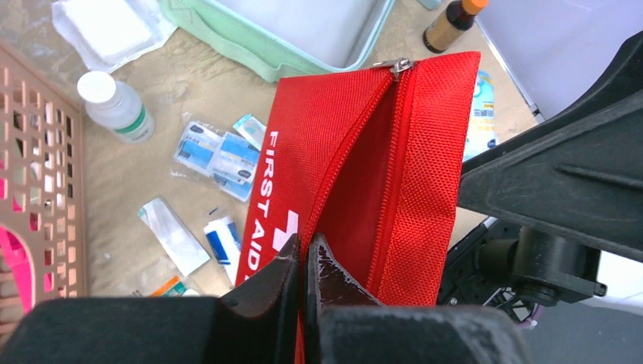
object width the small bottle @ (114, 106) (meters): 0.04
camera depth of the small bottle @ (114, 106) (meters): 0.29
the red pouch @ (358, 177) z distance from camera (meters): 0.14
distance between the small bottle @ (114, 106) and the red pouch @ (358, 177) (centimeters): 25
